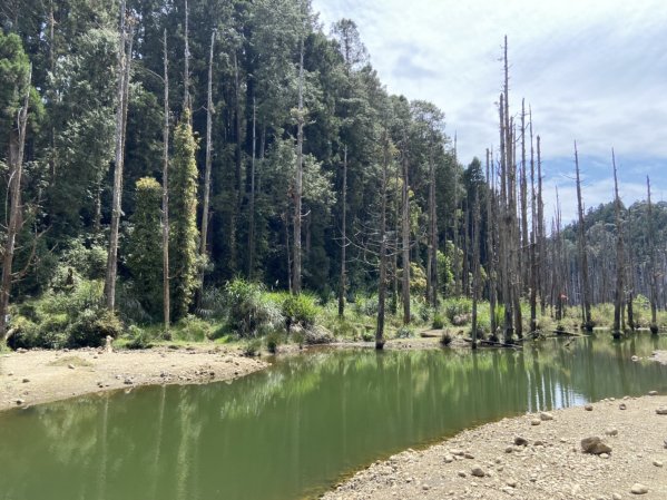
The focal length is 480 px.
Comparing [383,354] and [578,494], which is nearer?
[578,494]

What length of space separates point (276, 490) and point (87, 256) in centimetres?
2106

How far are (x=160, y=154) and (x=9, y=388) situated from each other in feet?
70.0

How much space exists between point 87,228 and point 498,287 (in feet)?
92.8

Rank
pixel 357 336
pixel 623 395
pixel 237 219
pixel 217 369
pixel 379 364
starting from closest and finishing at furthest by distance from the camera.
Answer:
1. pixel 623 395
2. pixel 217 369
3. pixel 379 364
4. pixel 357 336
5. pixel 237 219

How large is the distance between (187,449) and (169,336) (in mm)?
12686

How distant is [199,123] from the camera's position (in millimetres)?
35323

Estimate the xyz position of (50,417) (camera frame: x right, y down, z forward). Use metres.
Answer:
(-5.92, 3.49, 10.08)

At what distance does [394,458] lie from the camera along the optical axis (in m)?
7.55

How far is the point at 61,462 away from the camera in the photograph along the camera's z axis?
7.70 metres

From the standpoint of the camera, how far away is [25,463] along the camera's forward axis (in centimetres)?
753

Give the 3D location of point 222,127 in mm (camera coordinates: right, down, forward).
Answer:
(-8250, -9076, 35665)

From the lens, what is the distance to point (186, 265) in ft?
77.4

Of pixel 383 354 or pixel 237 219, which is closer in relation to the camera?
pixel 383 354

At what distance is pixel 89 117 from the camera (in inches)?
980

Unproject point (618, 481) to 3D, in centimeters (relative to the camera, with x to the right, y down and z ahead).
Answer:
(356, 289, 600)

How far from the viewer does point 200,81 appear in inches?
1361

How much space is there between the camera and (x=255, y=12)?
36.5 metres

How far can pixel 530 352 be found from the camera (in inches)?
828

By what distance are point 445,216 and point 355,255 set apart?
13.6 metres

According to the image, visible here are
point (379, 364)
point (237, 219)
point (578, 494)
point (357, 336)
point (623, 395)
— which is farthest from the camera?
point (237, 219)

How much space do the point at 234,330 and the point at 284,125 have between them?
22.3 m

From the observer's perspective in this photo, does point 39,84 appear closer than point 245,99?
Yes
